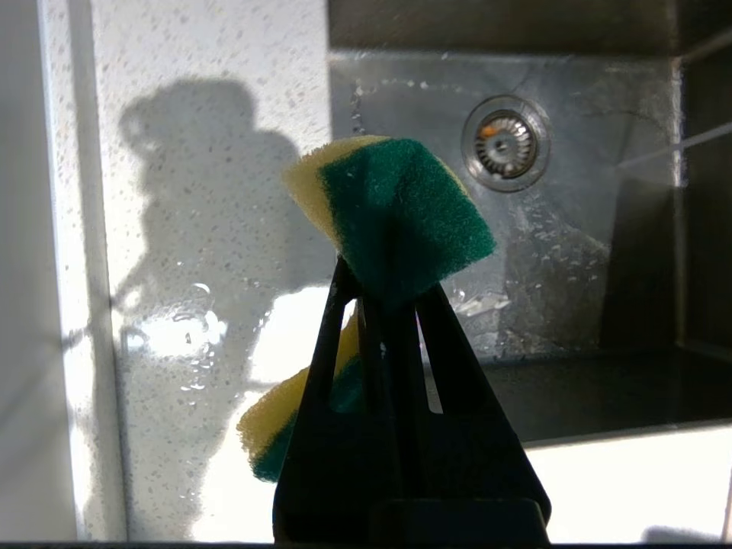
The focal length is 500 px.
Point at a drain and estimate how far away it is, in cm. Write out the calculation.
Position in the image: (505, 132)
Edge pixels: (505, 96), (505, 191)
Apparent span = 191 − 96 = 95 px
True span ≈ 11.4 cm
Depth = focal length × true span / apparent span = 500 × 11.4 / 95 = 60.0 cm
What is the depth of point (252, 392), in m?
0.340
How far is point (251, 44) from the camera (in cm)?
33.0
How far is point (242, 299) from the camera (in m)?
0.335
